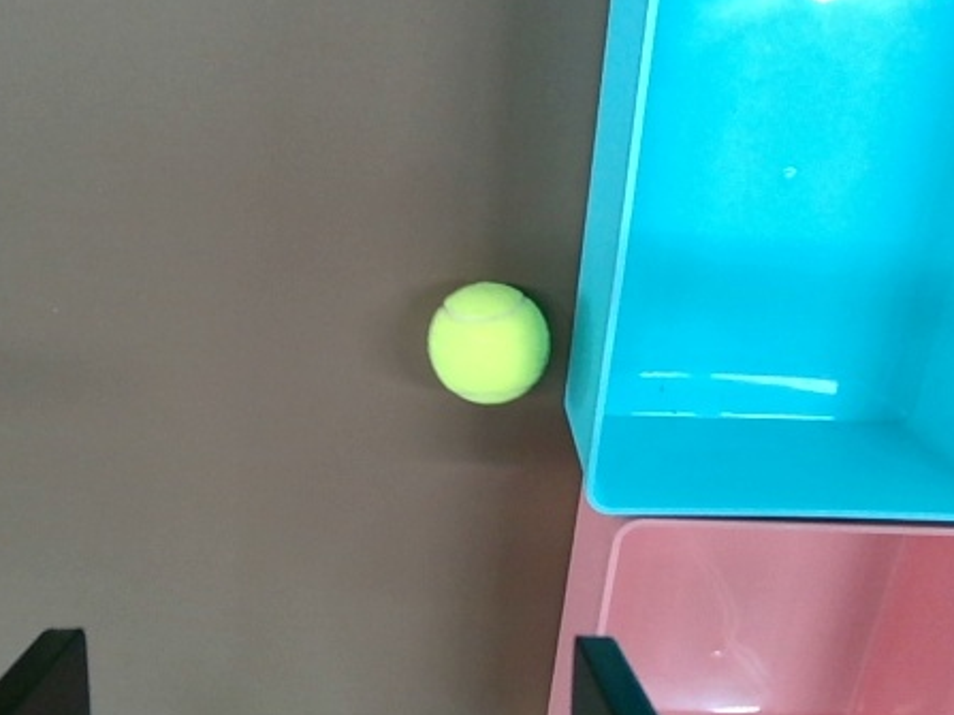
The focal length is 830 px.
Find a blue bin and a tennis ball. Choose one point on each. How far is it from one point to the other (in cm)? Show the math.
Blue bin: pixel (824, 295), depth: about 48.4 cm
Tennis ball: pixel (487, 334), depth: about 44.5 cm
Offset in the image plane: about 20.5 cm
Depth offset = 48.4 - 44.5 = 3.9 cm
Total distance = sqrt(offset in the image plane^2 + depth offset^2) = sqrt(20.5^2 + 3.9^2) = 20.9 cm
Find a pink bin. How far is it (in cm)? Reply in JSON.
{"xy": [848, 649], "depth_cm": 57.0}
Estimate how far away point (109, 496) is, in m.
0.521
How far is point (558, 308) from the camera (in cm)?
48.5
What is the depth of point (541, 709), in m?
0.584
